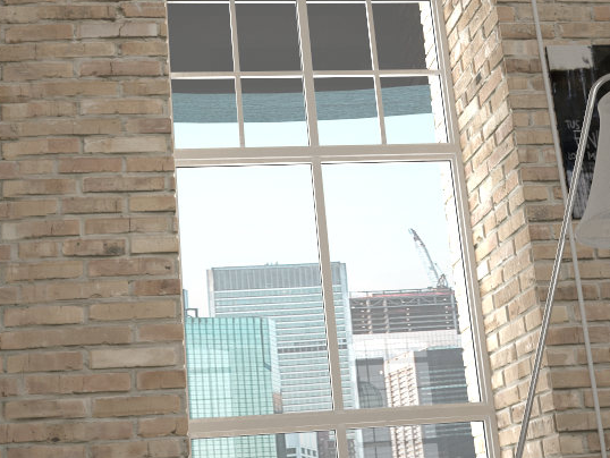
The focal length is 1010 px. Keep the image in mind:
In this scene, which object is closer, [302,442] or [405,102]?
[302,442]

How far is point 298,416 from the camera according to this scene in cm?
445

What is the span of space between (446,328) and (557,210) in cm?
83

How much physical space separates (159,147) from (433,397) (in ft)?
5.60

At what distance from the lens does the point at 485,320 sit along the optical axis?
468 cm

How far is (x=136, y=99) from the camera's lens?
4091 mm

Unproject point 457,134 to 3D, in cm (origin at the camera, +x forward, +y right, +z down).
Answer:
(500, 74, -46)

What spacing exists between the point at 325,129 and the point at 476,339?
1.24 metres

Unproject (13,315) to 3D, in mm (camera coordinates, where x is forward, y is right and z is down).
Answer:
(3738, -1094, 325)

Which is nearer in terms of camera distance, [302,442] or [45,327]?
[45,327]

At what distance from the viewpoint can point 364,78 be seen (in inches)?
199

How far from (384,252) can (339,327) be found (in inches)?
16.9

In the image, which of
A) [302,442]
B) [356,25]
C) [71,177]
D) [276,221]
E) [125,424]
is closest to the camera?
[125,424]

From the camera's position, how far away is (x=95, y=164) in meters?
3.97

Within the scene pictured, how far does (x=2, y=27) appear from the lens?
13.4ft

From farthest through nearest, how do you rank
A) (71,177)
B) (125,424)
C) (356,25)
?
(356,25), (71,177), (125,424)

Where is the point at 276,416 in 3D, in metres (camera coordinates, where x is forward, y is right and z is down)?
(4.46, -0.13, 0.84)

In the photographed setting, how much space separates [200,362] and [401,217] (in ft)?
3.93

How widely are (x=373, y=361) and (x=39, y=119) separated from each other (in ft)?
6.00

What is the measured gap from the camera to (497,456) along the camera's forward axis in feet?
14.9

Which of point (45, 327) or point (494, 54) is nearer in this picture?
point (45, 327)

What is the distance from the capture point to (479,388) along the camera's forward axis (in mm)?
4667

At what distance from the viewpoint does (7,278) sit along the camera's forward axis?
377 cm
